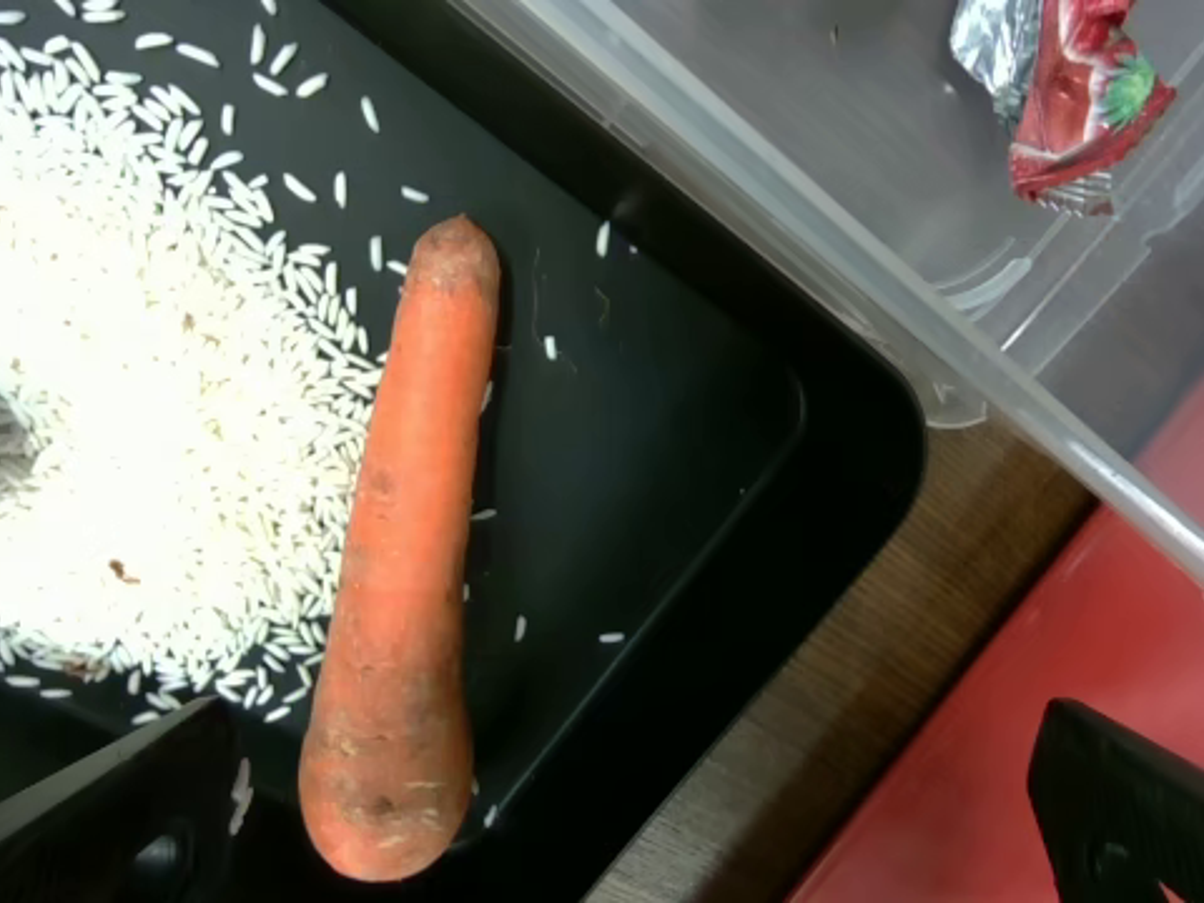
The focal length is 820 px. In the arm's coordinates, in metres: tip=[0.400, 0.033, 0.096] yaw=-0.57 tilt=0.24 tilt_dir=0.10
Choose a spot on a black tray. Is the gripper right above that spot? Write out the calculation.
Black tray: pixel (701, 465)
Going straight down, the gripper lands at: (558, 463)
Gap right in the picture ≈ 0.035 m
Gap up in the picture ≈ -0.003 m
Picture right, in the arm's axes = (cos(yaw), sin(yaw)) = (cos(-0.57), sin(-0.57)) = (0.842, -0.540)
Picture up, in the arm's axes = (-sin(yaw), cos(yaw)) = (0.540, 0.842)
Move = gap right * picture right + gap up * picture up = 0.035 * (0.842, -0.540) + (-0.003) * (0.540, 0.842) = (0.028, -0.021) m
New position = tip + move = (0.400, 0.033) + (0.028, -0.021) = (0.428, 0.012) m
Distance to move = sqrt(0.028^2 + (-0.021)^2) = 0.035 m
Lined up (within 0.02 m)? 0.035 >= 0.02, so no
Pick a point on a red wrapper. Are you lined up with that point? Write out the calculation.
Red wrapper: pixel (1102, 96)
Going straight down, the gripper lands at: (558, 463)
Gap right in the picture ≈ 0.107 m
Gap up in the picture ≈ 0.080 m
Picture right, in the arm's axes = (cos(yaw), sin(yaw)) = (cos(-0.57), sin(-0.57)) = (0.842, -0.540)
Picture up, in the arm's axes = (-sin(yaw), cos(yaw)) = (0.540, 0.842)
Move = gap right * picture right + gap up * picture up = 0.107 * (0.842, -0.540) + 0.080 * (0.540, 0.842) = (0.133, 0.010) m
New position = tip + move = (0.400, 0.033) + (0.133, 0.010) = (0.533, 0.043) m
Distance to move = sqrt(0.133^2 + 0.010^2) = 0.133 m
Lined up (within 0.02 m)? 0.133 >= 0.02, so no
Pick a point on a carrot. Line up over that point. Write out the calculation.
Carrot: pixel (387, 756)
Going straight down, the gripper lands at: (558, 463)
Gap right in the picture ≈ -0.040 m
Gap up in the picture ≈ -0.053 m
Picture right, in the arm's axes = (cos(yaw), sin(yaw)) = (cos(-0.57), sin(-0.57)) = (0.842, -0.540)
Picture up, in the arm's axes = (-sin(yaw), cos(yaw)) = (0.540, 0.842)
Move = gap right * picture right + gap up * picture up = -0.040 * (0.842, -0.540) + (-0.053) * (0.540, 0.842) = (-0.062, -0.023) m
New position = tip + move = (0.400, 0.033) + (-0.062, -0.023) = (0.338, 0.010) m
Distance to move = sqrt((-0.062)^2 + (-0.023)^2) = 0.066 m
Lined up already (within 0.02 m)? 0.066 >= 0.02, so no
